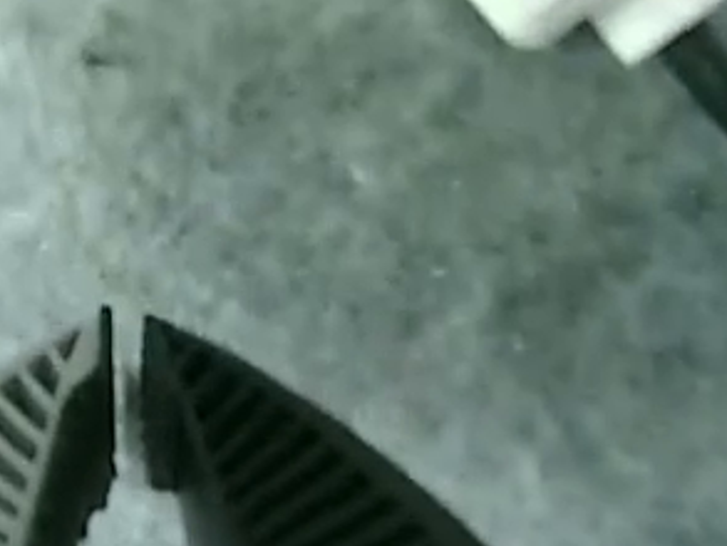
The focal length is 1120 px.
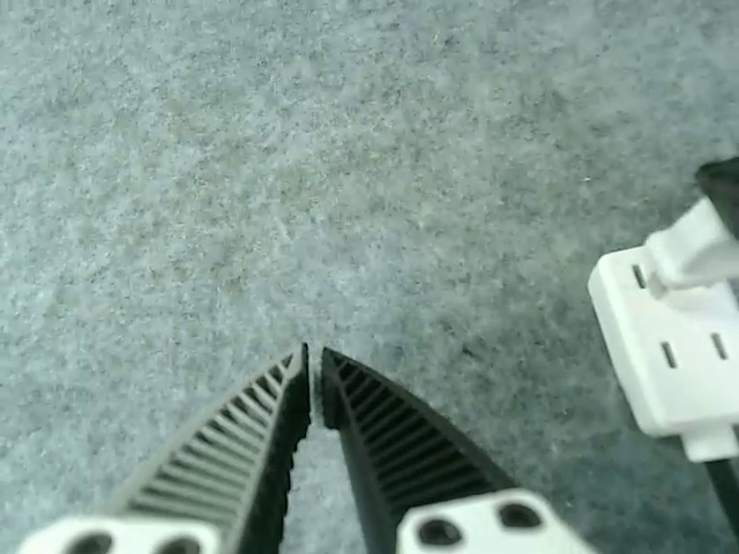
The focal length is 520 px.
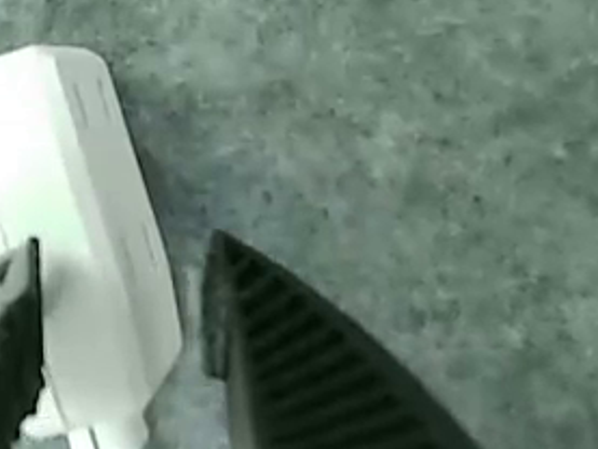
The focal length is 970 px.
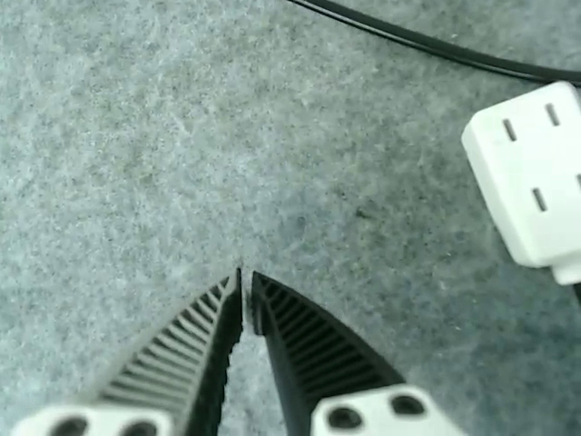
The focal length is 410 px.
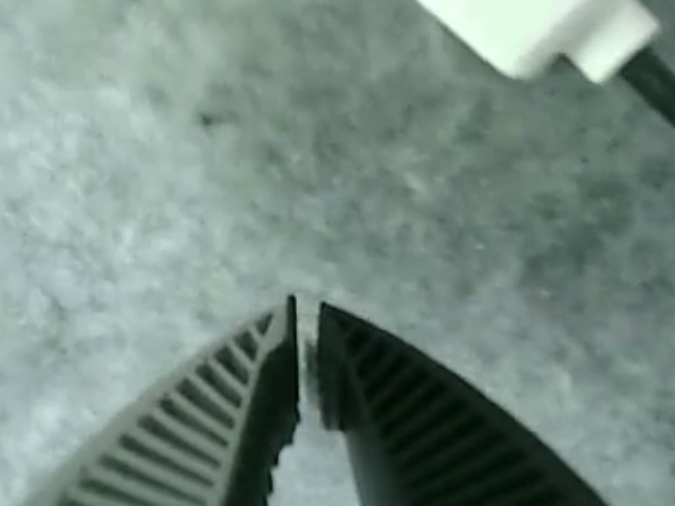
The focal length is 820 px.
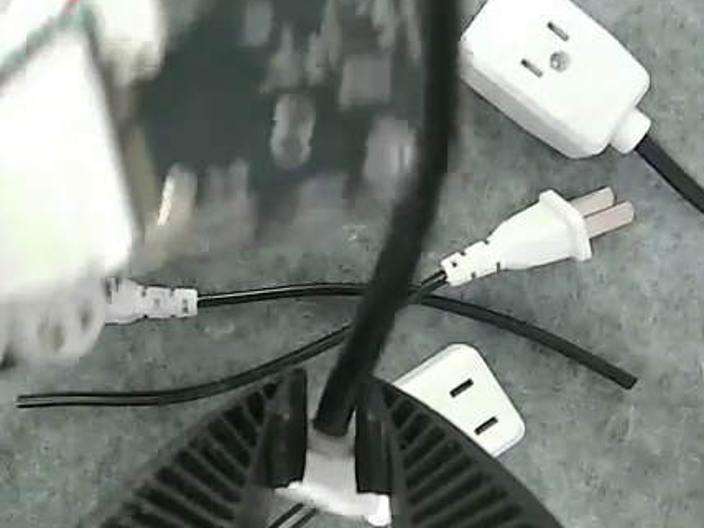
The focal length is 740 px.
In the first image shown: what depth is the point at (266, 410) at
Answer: About 111 mm.
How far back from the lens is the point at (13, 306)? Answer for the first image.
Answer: Approximately 149 mm.
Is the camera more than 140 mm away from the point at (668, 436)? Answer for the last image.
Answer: yes
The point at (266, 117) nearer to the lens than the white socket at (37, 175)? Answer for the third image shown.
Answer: no
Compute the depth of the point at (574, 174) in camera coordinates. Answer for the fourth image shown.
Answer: Close to 114 mm.
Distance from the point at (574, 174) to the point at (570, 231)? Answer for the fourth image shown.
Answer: My estimate is 16 mm.
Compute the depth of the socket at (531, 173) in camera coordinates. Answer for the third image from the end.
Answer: Roughly 117 mm from the viewpoint.
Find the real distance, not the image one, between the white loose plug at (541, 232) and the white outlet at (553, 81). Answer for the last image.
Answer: Looks like 40 mm.
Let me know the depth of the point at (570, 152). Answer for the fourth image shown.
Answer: Approximately 115 mm.
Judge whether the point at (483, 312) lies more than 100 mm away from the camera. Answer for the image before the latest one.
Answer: yes
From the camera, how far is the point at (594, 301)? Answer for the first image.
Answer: I'd estimate 135 mm.
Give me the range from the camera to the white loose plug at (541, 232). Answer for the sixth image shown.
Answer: The white loose plug at (541, 232) sits about 195 mm away.
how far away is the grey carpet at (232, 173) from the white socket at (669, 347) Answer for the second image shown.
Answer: The distance is about 162 mm.
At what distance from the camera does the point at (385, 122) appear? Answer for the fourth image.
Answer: Roughly 148 mm from the viewpoint.
